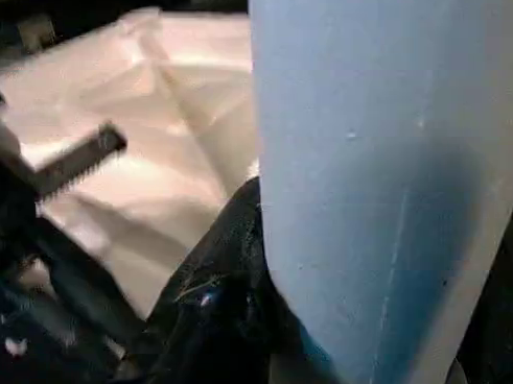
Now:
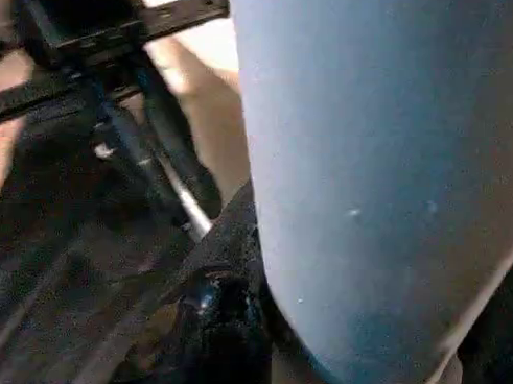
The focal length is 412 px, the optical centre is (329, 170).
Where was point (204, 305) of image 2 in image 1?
on the gripper
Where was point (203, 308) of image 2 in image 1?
on the gripper
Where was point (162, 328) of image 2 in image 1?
on the gripper
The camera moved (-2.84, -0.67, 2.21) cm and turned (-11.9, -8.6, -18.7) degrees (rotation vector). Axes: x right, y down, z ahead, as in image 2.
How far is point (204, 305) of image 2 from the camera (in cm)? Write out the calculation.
Match in image 1: it moves with the camera, so can't triangulate
Estimated depth ≈ 6.2 cm
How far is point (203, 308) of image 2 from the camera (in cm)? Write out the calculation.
Match in image 1: it moves with the camera, so can't triangulate
Estimated depth ≈ 6.2 cm
